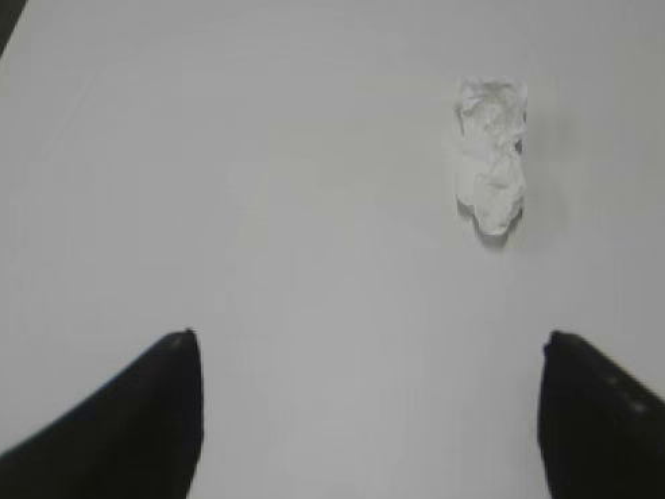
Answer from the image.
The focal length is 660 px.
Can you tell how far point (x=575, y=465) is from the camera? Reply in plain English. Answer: Around 4.1 in.
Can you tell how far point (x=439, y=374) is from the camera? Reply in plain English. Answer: Around 13.6 in.
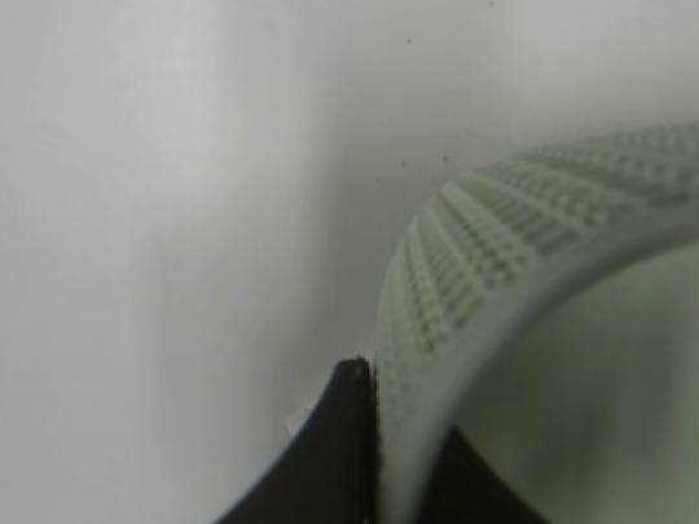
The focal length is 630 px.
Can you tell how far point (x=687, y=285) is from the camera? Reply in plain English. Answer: Around 6.1 in.
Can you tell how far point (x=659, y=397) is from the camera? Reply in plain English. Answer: Around 6.3 in.
